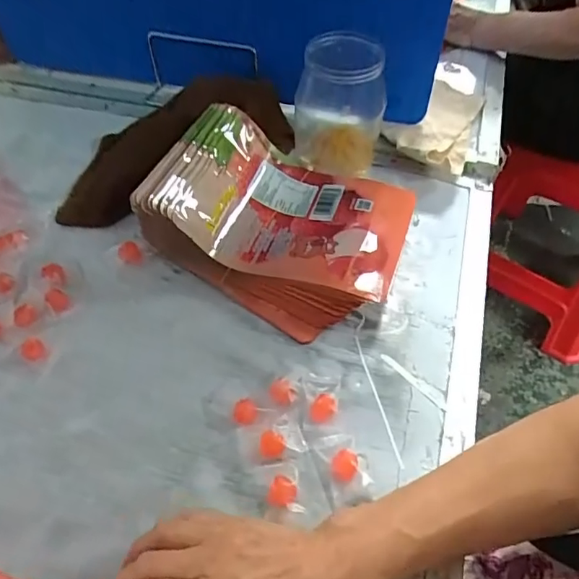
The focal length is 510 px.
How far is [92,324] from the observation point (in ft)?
1.57

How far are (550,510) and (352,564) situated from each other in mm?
126

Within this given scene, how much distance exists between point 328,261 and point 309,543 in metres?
0.24

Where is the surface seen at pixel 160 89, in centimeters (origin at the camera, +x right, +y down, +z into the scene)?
(-17.8, -27.7, 69.9)

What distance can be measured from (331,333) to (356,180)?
178mm

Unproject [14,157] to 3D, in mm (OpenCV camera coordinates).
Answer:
(-335, -161, 617)

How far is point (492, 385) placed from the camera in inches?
44.59

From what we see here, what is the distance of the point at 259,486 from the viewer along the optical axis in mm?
381

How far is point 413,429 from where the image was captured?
41.1 cm

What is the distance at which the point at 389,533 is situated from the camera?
0.31 metres

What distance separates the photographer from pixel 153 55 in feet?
2.25

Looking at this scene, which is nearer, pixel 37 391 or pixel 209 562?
pixel 209 562

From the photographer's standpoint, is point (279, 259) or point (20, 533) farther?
point (279, 259)

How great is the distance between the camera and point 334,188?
1.743 ft

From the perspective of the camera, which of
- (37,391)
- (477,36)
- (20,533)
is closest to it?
(20,533)

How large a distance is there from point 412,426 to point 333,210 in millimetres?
225

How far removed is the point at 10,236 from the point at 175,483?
30.6 centimetres

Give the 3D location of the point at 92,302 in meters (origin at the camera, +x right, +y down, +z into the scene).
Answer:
(-0.192, 0.013, 0.493)

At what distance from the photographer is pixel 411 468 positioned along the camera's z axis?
1.288 ft

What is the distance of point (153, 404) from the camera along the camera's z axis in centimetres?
43.0

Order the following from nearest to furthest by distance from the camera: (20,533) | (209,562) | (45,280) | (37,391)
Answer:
(209,562) → (20,533) → (37,391) → (45,280)

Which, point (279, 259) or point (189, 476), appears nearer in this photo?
point (189, 476)

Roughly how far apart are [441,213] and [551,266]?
96.3 centimetres
